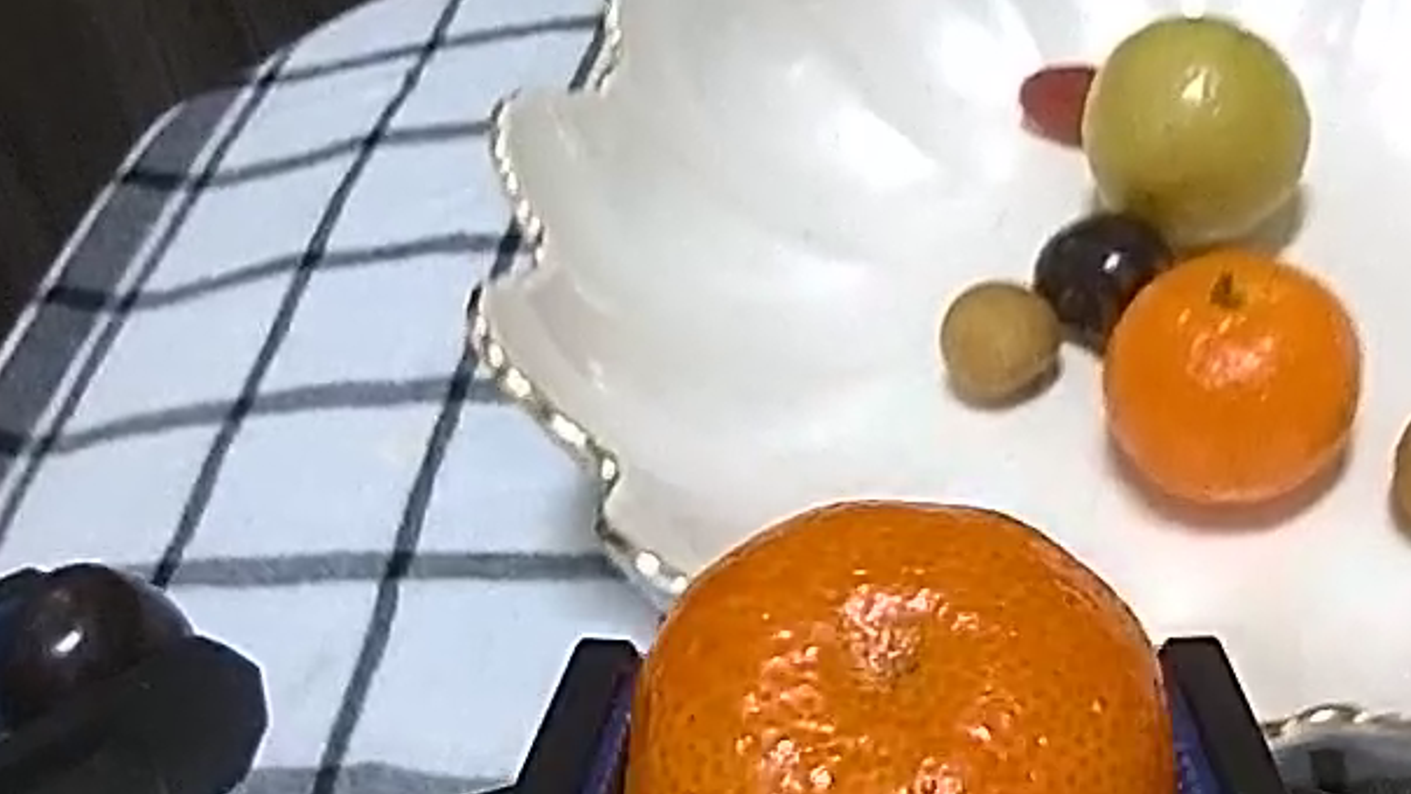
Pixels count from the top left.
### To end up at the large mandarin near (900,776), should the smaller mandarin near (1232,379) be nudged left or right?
Left.

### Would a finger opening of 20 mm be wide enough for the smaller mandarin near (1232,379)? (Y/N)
N.

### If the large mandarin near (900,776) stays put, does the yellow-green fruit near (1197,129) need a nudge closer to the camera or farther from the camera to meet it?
Closer.

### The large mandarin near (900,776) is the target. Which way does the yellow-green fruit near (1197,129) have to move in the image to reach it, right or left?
Left.

